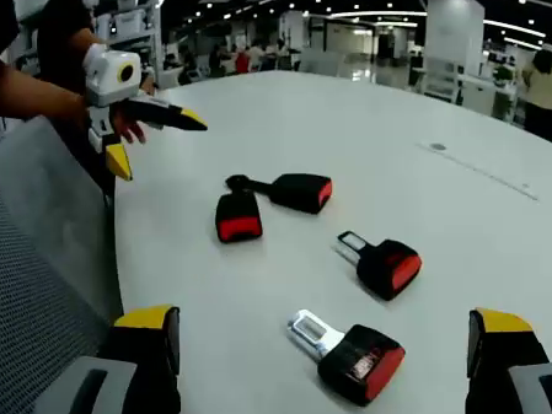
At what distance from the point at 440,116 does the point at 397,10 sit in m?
5.92

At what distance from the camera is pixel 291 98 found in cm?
90.7

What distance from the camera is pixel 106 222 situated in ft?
1.18

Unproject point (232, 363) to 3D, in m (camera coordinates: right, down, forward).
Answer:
(-0.038, 0.123, 0.179)

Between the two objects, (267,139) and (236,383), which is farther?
(267,139)

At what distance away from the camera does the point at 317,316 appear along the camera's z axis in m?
0.21

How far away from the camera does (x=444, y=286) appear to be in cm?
21.2

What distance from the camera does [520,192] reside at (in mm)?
323

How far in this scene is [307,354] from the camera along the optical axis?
18.1 centimetres

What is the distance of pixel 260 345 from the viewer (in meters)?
0.19

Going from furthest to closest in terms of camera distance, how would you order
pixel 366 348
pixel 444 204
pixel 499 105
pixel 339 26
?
pixel 339 26
pixel 499 105
pixel 444 204
pixel 366 348

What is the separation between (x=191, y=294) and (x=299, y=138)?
0.42 m

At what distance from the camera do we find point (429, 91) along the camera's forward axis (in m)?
2.89

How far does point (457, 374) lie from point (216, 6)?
7.32m

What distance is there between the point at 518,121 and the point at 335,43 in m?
4.69

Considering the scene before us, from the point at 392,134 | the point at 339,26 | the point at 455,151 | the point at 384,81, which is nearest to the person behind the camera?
the point at 455,151

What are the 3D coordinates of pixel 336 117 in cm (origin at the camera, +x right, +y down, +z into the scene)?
(16.3, -24.8, 67.7)

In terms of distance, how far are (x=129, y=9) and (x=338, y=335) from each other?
2840 millimetres

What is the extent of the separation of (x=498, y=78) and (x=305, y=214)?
3779mm

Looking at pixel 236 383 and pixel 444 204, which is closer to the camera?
pixel 236 383

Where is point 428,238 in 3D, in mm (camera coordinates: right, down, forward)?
(178, 41, 269)

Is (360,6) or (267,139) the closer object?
(267,139)

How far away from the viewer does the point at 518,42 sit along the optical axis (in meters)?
2.82
